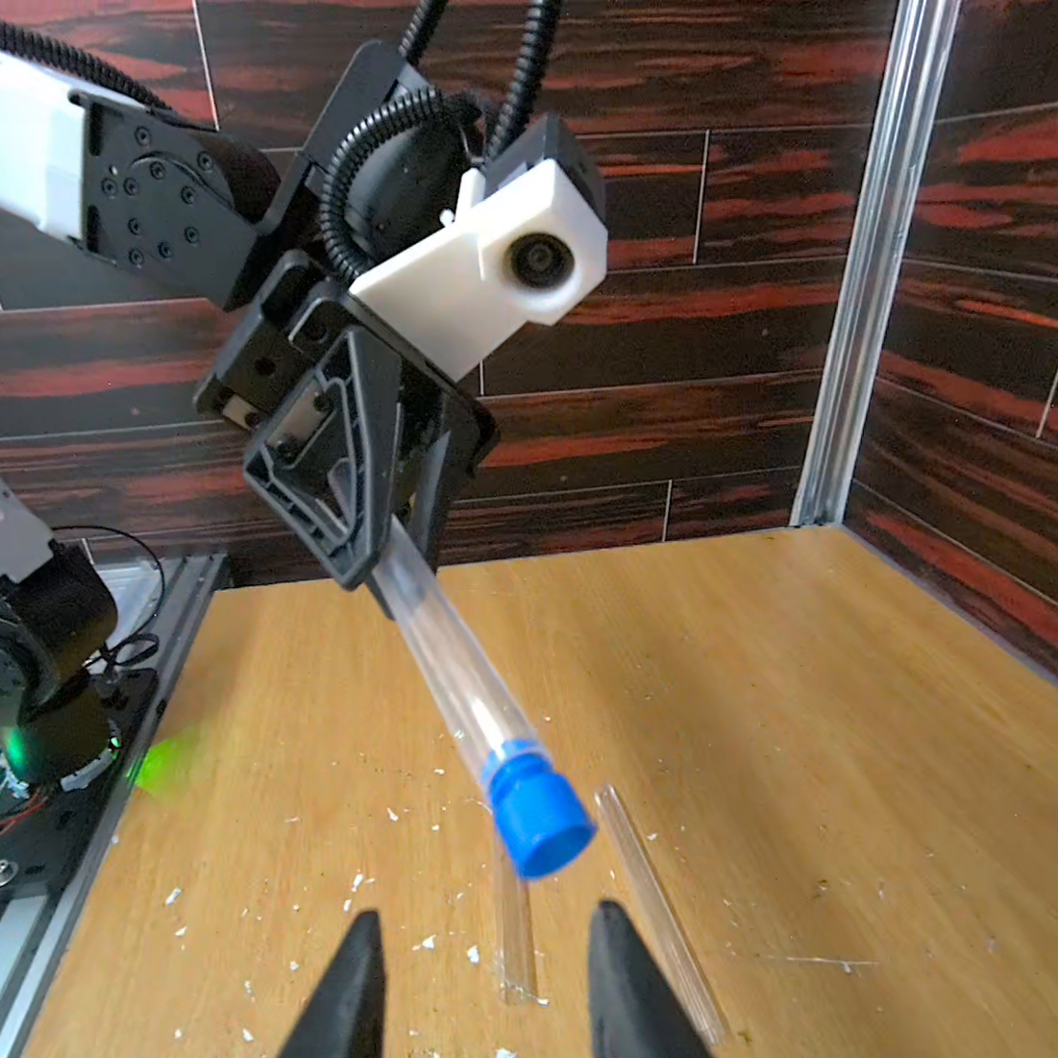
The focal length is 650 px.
The real-world width of the stubby blue stopper at (x=548, y=830) is close to 15 mm.
The distance between the camera and the stubby blue stopper at (x=548, y=830) comes out to 116 mm.
